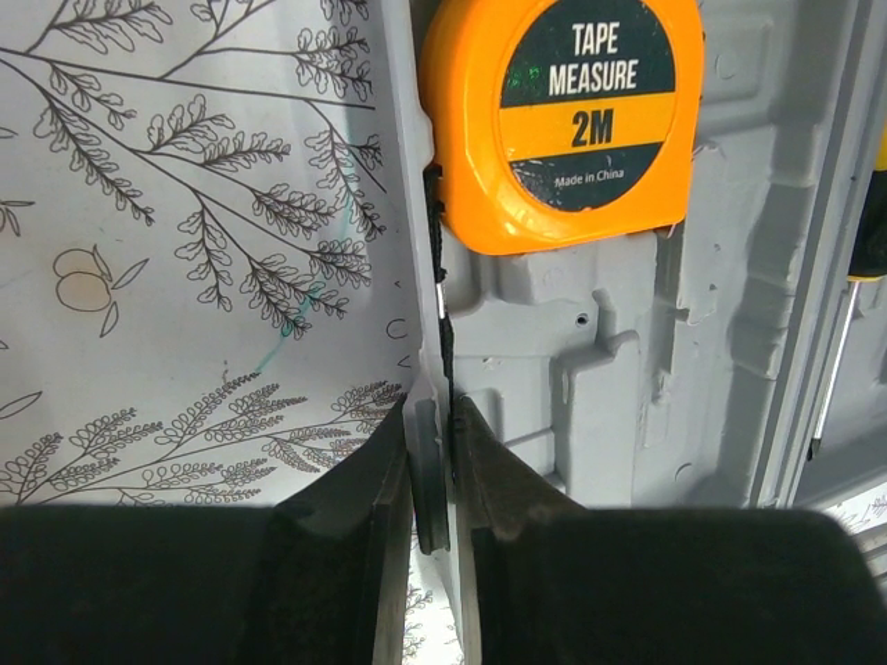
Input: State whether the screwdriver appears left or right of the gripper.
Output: Right.
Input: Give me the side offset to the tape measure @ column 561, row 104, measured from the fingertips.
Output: Right 0.026 m.
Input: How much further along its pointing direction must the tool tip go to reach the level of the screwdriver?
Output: 0.040 m.
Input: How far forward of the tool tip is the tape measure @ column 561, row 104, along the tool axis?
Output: 0.018 m.
